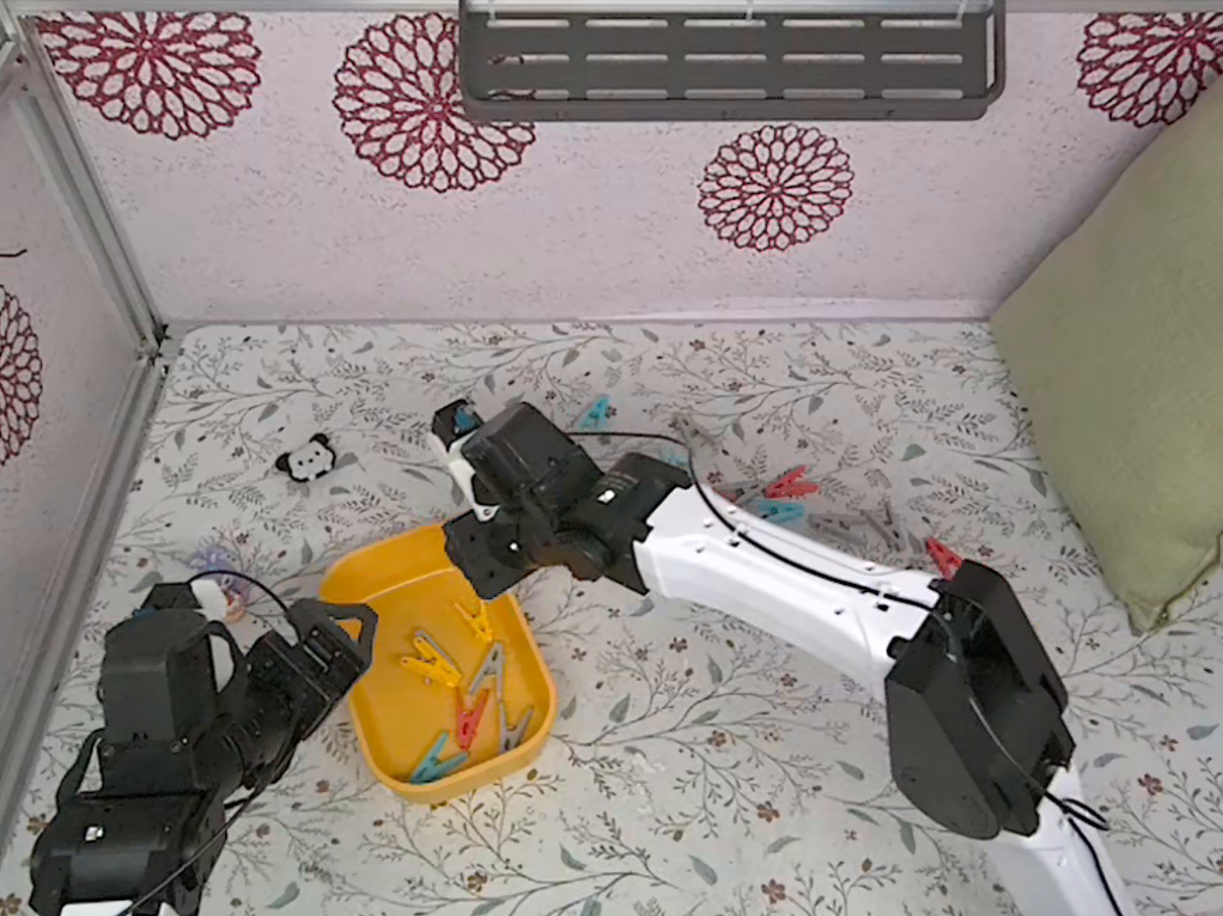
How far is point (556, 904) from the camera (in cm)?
83.5
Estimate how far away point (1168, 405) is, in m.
0.93
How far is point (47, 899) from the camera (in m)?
0.52
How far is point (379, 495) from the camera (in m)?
1.09
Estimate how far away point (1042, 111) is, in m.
1.08
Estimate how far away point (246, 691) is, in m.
0.69
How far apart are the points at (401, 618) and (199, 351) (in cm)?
45.0
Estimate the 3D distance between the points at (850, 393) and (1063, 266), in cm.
26.5
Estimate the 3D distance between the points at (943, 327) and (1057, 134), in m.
0.25
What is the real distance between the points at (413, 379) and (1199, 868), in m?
0.88
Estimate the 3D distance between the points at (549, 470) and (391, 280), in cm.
60.2
